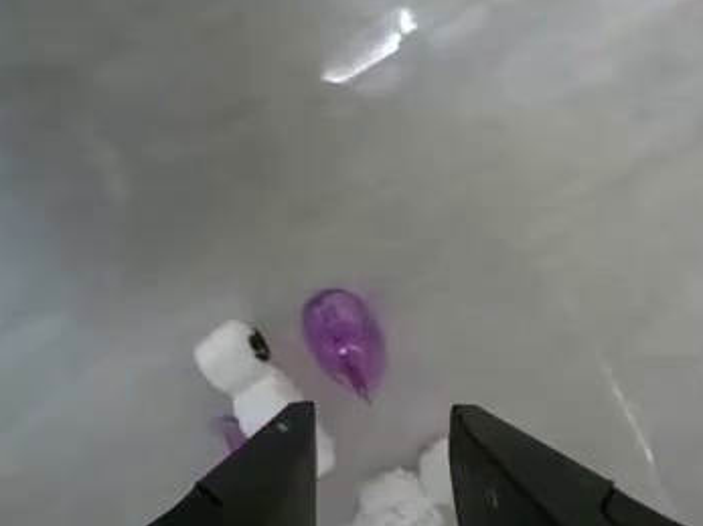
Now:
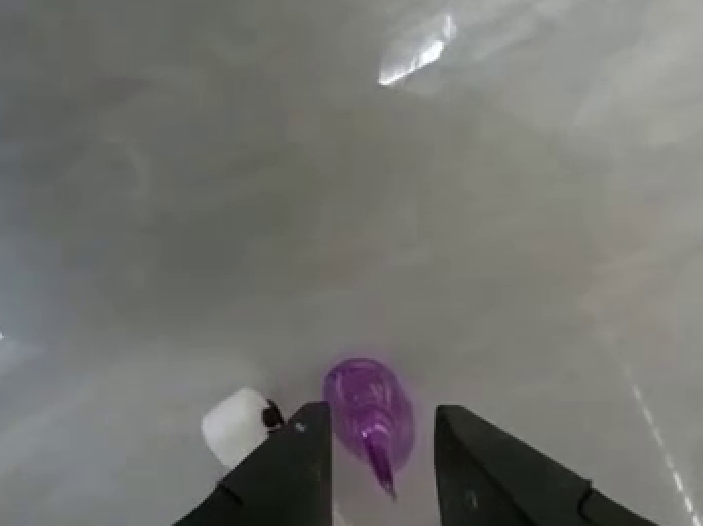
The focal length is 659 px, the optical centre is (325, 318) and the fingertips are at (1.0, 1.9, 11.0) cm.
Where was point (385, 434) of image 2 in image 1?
[359, 353]
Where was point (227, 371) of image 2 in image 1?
[214, 308]
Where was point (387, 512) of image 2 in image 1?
[365, 424]
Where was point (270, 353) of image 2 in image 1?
[252, 287]
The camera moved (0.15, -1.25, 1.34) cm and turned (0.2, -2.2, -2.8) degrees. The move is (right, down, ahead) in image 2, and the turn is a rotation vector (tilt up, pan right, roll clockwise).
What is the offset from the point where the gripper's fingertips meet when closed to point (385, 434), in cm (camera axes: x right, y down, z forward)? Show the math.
Match in image 1: (359, 353)
Lens distortion: small
Without the rotation = (359, 353) rotated by (-0.2, 2.2, 2.8) degrees = (383, 358)
Parallax in y = 358 - 434 = -76 px
Pixels from centre = 358 - 318 = 40 px
Depth = (focal length × move down - pixels from centre × move ahead) / parallax = (659 × (-1.25) - 40 × 1.34) / (-76) = (-823.75 - 53.6) / (-76) = -877.35 / (-76) = 11.5 cm
Right of the camera = (x - centre x) × depth / focal length = (385 - 325) × 11.5 / 659 = 1.0 cm
Down from the camera = (y - centre y) × depth / focal length = (434 - 318) × 11.5 / 659 = 2.0 cm
Offset = (right, down, depth) - fingertips = (1.0, 2.0, 11.5) - (1.0, 1.9, 11.0) = (0.0, 0.1, 0.5) cm
Would closing now pinch that exact spot? maybe
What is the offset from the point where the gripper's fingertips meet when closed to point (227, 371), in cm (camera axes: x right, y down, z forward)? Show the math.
Match in image 1: (214, 308)
Lens distortion: small
Without the rotation = (214, 308) rotated by (-0.2, 2.2, 2.8) degrees = (240, 306)
Parallax in y = 306 - 371 = -65 px
Pixels from centre = 306 - 318 = -12 px
Depth = (focal length × move down - pixels from centre × move ahead) / parallax = (659 × (-1.25) - (-12) × 1.34) / (-65) = (-823.75 - (-16.08)) / (-65) = -807.67 / (-65) = 12.4 cm
Right of the camera = (x - centre x) × depth / focal length = (227 - 325) × 12.4 / 659 = -1.8 cm
Down from the camera = (y - centre y) × depth / focal length = (371 - 318) × 12.4 / 659 = 1.0 cm
Offset = (right, down, depth) - fingertips = (-1.8, 1.0, 12.4) - (1.0, 1.9, 11.0) = (-2.8, -0.9, 1.4) cm
Would closing now pinch that exact spot? no
